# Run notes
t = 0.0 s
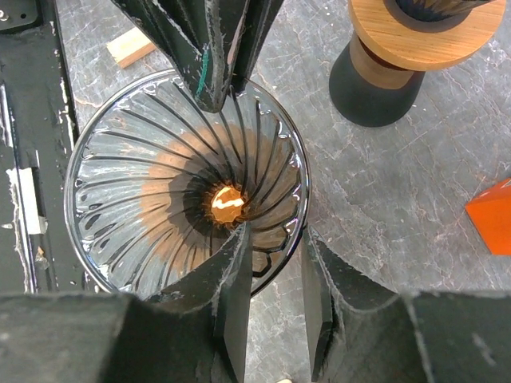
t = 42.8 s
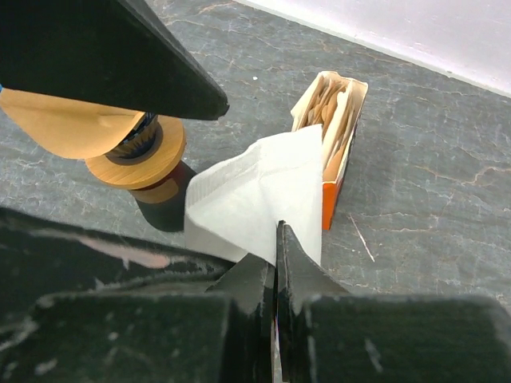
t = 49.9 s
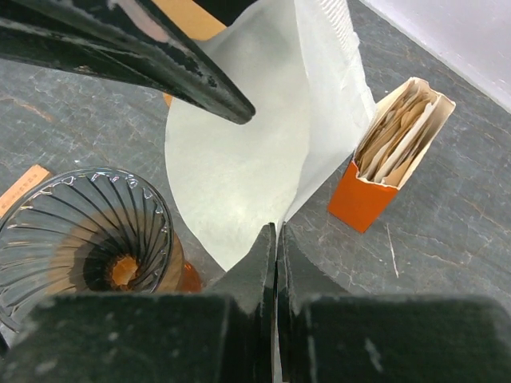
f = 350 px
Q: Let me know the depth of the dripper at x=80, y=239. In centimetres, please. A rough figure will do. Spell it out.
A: twenty-six centimetres
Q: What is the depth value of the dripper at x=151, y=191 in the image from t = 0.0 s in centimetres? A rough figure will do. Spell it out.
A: nineteen centimetres
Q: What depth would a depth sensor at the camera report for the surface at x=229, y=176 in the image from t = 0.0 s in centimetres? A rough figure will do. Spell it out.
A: twenty-one centimetres
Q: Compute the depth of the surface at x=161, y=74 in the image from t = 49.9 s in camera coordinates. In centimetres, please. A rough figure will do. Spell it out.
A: nine centimetres
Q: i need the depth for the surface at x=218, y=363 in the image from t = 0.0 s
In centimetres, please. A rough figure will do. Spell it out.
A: seven centimetres
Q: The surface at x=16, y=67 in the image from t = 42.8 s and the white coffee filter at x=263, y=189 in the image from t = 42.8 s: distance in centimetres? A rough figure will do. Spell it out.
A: nine centimetres
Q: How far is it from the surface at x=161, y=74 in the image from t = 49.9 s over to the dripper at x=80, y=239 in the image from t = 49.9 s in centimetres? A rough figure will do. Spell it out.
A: twenty-one centimetres
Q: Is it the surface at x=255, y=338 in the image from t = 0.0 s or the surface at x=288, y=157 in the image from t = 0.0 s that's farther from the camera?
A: the surface at x=255, y=338 in the image from t = 0.0 s
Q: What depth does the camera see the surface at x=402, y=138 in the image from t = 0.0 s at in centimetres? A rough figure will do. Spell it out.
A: thirty-four centimetres
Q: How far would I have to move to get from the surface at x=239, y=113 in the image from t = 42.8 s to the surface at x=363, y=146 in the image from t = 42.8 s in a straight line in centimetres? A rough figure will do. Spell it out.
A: nineteen centimetres
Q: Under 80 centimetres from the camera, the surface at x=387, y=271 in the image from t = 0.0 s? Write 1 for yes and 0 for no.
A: 1
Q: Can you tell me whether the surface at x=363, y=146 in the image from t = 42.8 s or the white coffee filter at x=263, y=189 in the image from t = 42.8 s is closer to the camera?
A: the white coffee filter at x=263, y=189 in the image from t = 42.8 s
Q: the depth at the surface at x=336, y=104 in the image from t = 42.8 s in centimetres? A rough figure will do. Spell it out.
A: thirty-seven centimetres
